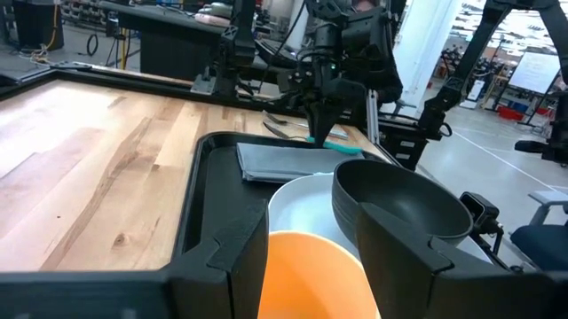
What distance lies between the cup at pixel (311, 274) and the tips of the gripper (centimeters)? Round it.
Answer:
Distance is 13 centimeters.
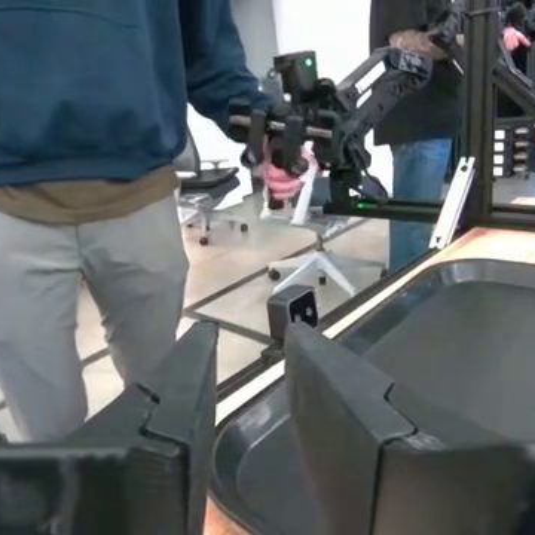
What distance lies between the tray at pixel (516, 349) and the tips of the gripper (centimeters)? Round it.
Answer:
Distance is 40 centimeters.
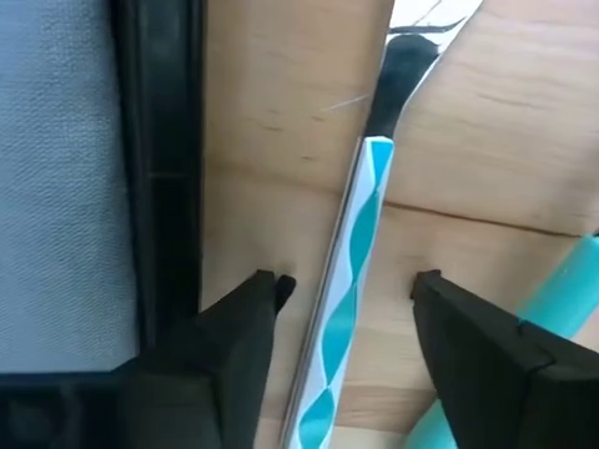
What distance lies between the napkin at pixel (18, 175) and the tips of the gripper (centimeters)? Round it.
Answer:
Distance is 8 centimeters.
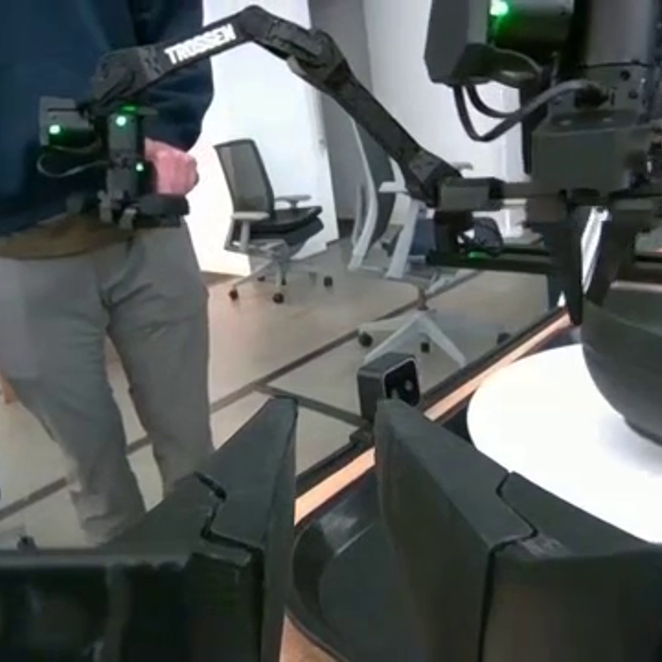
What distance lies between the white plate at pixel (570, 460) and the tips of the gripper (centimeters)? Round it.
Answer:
Distance is 34 centimeters.
